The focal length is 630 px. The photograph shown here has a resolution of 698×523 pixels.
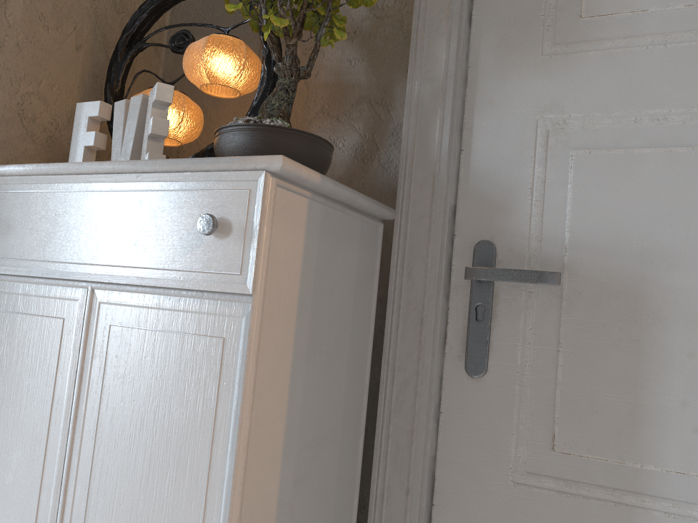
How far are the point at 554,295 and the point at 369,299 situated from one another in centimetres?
30

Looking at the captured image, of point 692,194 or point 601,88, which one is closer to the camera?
point 692,194

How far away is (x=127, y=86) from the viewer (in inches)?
55.6

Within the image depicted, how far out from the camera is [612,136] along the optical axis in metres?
0.99

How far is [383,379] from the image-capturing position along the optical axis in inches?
42.5

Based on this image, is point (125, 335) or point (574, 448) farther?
point (574, 448)

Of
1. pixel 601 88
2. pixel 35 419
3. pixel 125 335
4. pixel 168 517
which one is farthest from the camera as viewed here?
pixel 601 88

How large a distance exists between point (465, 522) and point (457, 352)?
274 millimetres

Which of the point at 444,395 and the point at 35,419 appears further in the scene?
the point at 444,395

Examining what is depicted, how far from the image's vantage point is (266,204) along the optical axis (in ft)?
2.60

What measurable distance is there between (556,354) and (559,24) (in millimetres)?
553

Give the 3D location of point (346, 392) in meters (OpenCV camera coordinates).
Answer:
(0.00, 0.21, 1.00)

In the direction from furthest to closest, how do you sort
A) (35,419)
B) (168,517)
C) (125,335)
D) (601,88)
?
(601,88) → (35,419) → (125,335) → (168,517)

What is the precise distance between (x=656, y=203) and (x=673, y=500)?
0.43 metres

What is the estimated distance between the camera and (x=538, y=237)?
1.03 metres

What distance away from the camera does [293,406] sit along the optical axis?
2.84 feet

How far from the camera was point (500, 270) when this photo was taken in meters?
1.00

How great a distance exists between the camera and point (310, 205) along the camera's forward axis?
2.89ft

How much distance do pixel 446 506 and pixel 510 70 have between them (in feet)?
2.44

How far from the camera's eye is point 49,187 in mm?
983

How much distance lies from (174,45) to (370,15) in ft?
1.28

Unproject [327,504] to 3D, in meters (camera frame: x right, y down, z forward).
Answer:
(-0.03, 0.37, 0.96)

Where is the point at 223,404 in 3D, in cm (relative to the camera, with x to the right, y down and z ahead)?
(-16, 18, 79)
